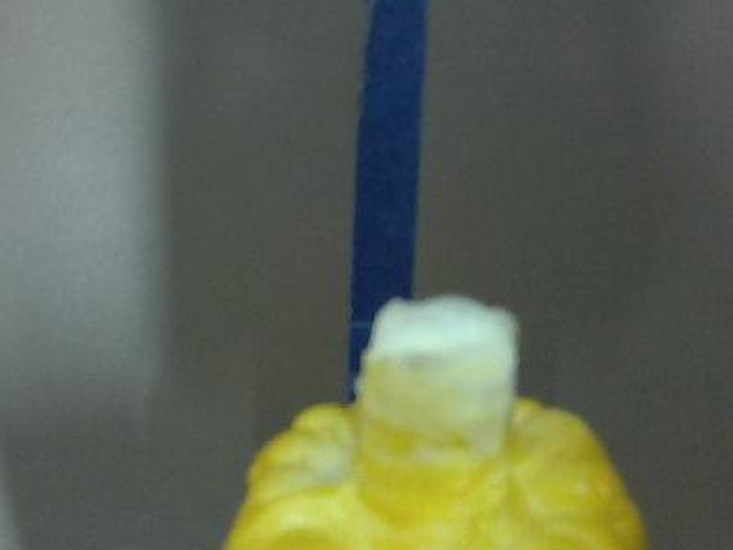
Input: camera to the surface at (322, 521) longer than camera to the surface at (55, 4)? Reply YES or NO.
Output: NO
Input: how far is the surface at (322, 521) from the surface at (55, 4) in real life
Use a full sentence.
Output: Between the surface at (55, 4) and the surface at (322, 521), the distance is 9.5 cm.
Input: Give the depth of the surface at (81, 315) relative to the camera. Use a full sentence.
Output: The z-distance from the camera to the surface at (81, 315) is 16.4 cm.
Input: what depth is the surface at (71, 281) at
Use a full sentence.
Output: The distance between the camera and the surface at (71, 281) comes out to 16.2 cm.
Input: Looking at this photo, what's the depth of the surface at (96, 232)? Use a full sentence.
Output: The camera depth at the surface at (96, 232) is 15.9 cm.
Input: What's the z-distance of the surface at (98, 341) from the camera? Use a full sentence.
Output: The camera sees the surface at (98, 341) at a depth of 16.5 cm.
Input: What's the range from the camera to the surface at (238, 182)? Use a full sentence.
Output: The camera depth at the surface at (238, 182) is 15.7 cm.
